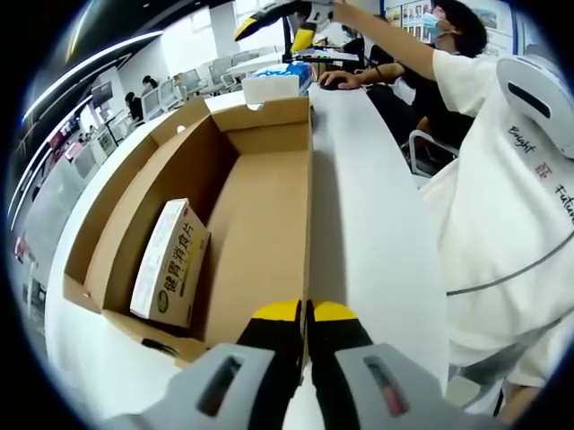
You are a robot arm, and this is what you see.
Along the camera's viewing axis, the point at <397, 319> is 14.5 cm out.
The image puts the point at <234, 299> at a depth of 16.7 cm.
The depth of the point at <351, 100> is 44.7 cm.
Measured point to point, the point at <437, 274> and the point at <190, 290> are 26.8 cm apart.
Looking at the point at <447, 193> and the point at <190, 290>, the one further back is the point at <447, 193>.
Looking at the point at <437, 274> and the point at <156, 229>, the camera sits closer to the point at <156, 229>.
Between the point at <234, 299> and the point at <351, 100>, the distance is 54.7 cm.
